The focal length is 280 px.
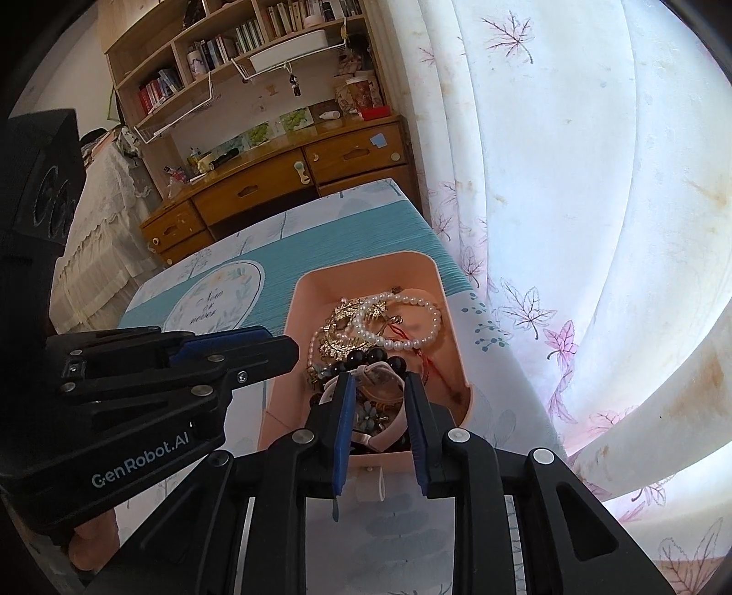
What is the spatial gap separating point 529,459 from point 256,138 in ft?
5.400

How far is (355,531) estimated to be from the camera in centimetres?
14.5

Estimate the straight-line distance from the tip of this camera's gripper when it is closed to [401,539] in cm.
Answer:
10.7

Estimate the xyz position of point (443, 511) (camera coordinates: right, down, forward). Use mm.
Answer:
(42, 125, 143)

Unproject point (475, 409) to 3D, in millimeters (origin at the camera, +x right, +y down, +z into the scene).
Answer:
(71, 69, 186)

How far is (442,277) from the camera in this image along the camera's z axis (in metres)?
0.285

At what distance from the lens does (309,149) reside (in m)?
0.818

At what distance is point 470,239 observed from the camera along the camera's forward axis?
1.787ft

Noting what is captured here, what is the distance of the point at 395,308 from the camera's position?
0.856ft

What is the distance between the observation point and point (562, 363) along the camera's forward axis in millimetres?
373

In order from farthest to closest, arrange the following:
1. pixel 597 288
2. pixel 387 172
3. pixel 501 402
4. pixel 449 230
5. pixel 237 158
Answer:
pixel 237 158 > pixel 387 172 > pixel 449 230 > pixel 597 288 > pixel 501 402

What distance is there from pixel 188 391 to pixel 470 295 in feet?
0.799

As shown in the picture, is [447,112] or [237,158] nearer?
[447,112]

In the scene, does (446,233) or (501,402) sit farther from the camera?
(446,233)

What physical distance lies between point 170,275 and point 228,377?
59.0cm

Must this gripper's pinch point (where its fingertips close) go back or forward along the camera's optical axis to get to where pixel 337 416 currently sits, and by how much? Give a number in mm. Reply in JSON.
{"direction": "back", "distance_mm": 42}

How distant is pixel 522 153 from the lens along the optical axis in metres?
0.233

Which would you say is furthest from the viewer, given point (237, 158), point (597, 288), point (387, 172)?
point (237, 158)

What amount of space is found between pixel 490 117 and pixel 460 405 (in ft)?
0.973

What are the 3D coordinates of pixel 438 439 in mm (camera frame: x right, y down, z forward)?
(18, 38, 78)

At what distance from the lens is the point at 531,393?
18.0 centimetres

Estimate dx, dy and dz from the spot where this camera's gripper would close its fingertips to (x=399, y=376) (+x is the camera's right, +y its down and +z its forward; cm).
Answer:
(1.3, 0.5, 5.5)

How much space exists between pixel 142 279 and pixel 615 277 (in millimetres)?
1564

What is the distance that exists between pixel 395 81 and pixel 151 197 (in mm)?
1281

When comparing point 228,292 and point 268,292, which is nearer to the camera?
point 268,292

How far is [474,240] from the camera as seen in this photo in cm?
54.2

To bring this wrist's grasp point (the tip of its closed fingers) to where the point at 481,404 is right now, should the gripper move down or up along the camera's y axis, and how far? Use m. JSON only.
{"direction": "down", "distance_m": 0.029}
